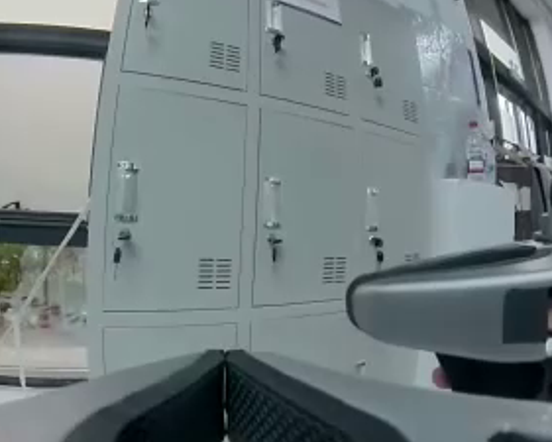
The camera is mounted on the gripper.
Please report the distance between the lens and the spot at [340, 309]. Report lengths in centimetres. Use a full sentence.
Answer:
As far as I can tell, the spot at [340, 309] is 71.6 centimetres from the camera.
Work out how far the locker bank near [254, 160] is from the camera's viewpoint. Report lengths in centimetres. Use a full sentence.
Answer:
The z-distance from the camera to the locker bank near [254, 160] is 59.9 centimetres.
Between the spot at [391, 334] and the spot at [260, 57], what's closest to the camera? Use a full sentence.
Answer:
Of the spot at [391, 334] and the spot at [260, 57], nearest the camera position is the spot at [391, 334].
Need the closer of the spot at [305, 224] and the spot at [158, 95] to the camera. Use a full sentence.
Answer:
In this photo, of the spot at [305, 224] and the spot at [158, 95], the one closer to the camera is the spot at [158, 95].
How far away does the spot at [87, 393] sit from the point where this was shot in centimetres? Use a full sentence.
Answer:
As far as I can tell, the spot at [87, 393] is 6.6 centimetres from the camera.
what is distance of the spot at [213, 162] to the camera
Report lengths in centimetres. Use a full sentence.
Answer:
The spot at [213, 162] appears at a camera distance of 55.6 centimetres.
